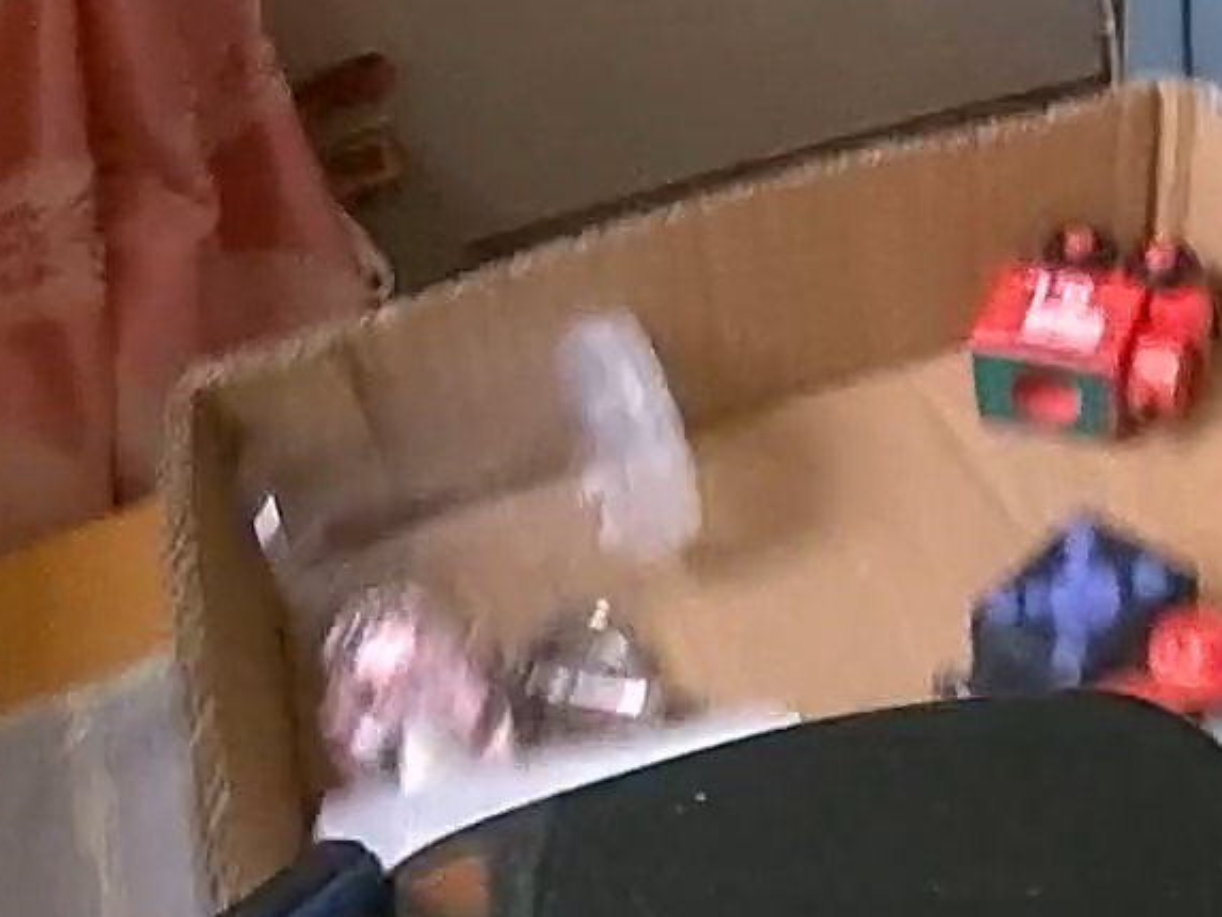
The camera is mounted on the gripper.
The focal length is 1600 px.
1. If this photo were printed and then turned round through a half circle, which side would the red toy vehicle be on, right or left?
left
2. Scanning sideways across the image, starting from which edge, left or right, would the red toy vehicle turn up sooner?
right
